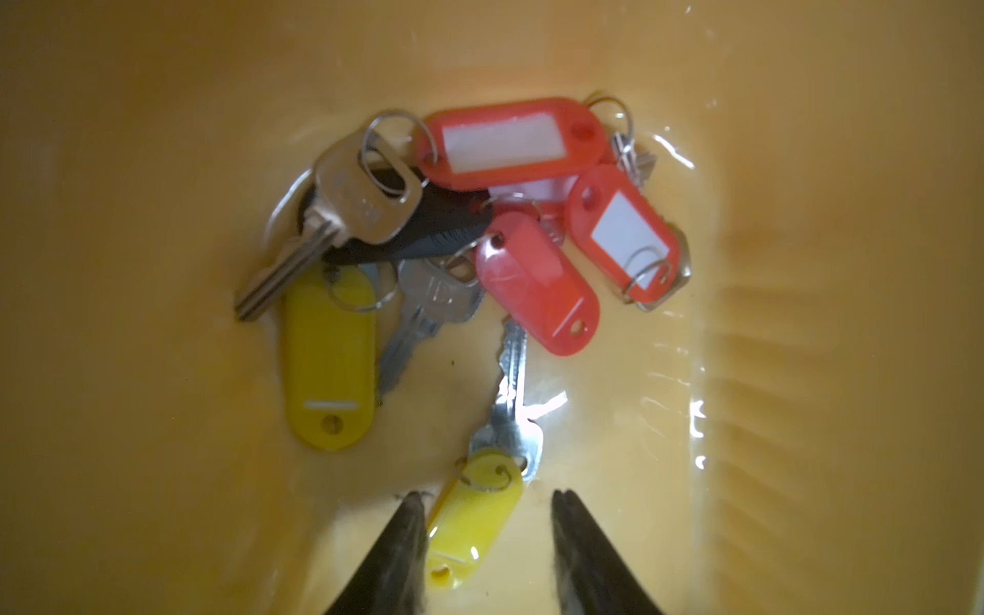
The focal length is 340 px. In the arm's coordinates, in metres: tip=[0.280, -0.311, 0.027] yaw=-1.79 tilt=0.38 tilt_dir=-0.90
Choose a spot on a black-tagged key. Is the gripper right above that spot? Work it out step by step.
Black-tagged key: at (449, 221)
Spot straight below the gripper: (480, 477)
Error right in the picture: about -0.008 m
Error up in the picture: about 0.072 m
Picture right, in the arm's axes = (cos(yaw), sin(yaw)) = (cos(-1.79), sin(-1.79)) = (-0.217, -0.976)
Picture up, in the arm's axes = (-sin(yaw), cos(yaw)) = (0.976, -0.217)
Move = error right * picture right + error up * picture up = -0.008 * (-0.217, -0.976) + 0.072 * (0.976, -0.217) = (0.072, -0.008) m
Goal = tip + move = (0.280, -0.311) + (0.072, -0.008) = (0.352, -0.319) m
Distance to move = sqrt(0.072^2 + (-0.008)^2) = 0.072 m
Lined up (within 0.02 m)? 0.072 >= 0.02, so no
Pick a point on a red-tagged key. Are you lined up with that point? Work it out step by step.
Red-tagged key: at (524, 270)
Spot straight below the gripper: (480, 477)
Error right in the picture: about 0.011 m
Error up in the picture: about 0.060 m
Picture right, in the arm's axes = (cos(yaw), sin(yaw)) = (cos(-1.79), sin(-1.79)) = (-0.217, -0.976)
Picture up, in the arm's axes = (-sin(yaw), cos(yaw)) = (0.976, -0.217)
Move = error right * picture right + error up * picture up = 0.011 * (-0.217, -0.976) + 0.060 * (0.976, -0.217) = (0.056, -0.024) m
Goal = tip + move = (0.280, -0.311) + (0.056, -0.024) = (0.336, -0.335) m
Distance to move = sqrt(0.056^2 + (-0.024)^2) = 0.061 m
Lined up (within 0.02 m)? 0.061 >= 0.02, so no
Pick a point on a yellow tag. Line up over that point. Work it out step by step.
Yellow tag: at (473, 511)
Spot straight below the gripper: (480, 477)
Error right in the picture: about -0.003 m
Error up in the picture: about -0.010 m
Picture right, in the arm's axes = (cos(yaw), sin(yaw)) = (cos(-1.79), sin(-1.79)) = (-0.217, -0.976)
Picture up, in the arm's axes = (-sin(yaw), cos(yaw)) = (0.976, -0.217)
Move = error right * picture right + error up * picture up = -0.003 * (-0.217, -0.976) + (-0.010) * (0.976, -0.217) = (-0.009, 0.005) m
Goal = tip + move = (0.280, -0.311) + (-0.009, 0.005) = (0.271, -0.306) m
Distance to move = sqrt((-0.009)^2 + 0.005^2) = 0.010 m
Lined up already (within 0.02 m)? 0.010 < 0.02, so yes
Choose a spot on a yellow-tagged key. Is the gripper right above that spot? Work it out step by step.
Yellow-tagged key: at (329, 336)
Spot straight below the gripper: (480, 477)
Error right in the picture: about -0.040 m
Error up in the picture: about 0.044 m
Picture right, in the arm's axes = (cos(yaw), sin(yaw)) = (cos(-1.79), sin(-1.79)) = (-0.217, -0.976)
Picture up, in the arm's axes = (-sin(yaw), cos(yaw)) = (0.976, -0.217)
Move = error right * picture right + error up * picture up = -0.040 * (-0.217, -0.976) + 0.044 * (0.976, -0.217) = (0.052, 0.029) m
Goal = tip + move = (0.280, -0.311) + (0.052, 0.029) = (0.332, -0.282) m
Distance to move = sqrt(0.052^2 + 0.029^2) = 0.060 m
Lined up (within 0.02 m)? 0.060 >= 0.02, so no
